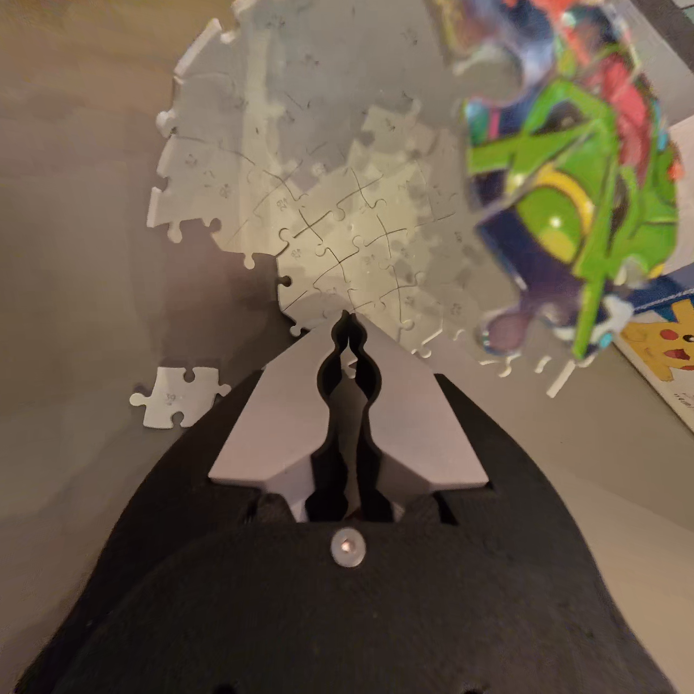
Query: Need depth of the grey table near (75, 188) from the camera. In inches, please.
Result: 6.0 inches
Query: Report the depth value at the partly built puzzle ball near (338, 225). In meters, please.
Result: 0.138 meters
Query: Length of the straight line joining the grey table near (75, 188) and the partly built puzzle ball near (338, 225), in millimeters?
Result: 141 millimeters
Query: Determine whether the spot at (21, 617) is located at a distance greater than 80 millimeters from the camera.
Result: Yes
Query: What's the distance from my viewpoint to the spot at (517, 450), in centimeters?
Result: 7.1 centimeters
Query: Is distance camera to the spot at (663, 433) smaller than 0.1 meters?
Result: No
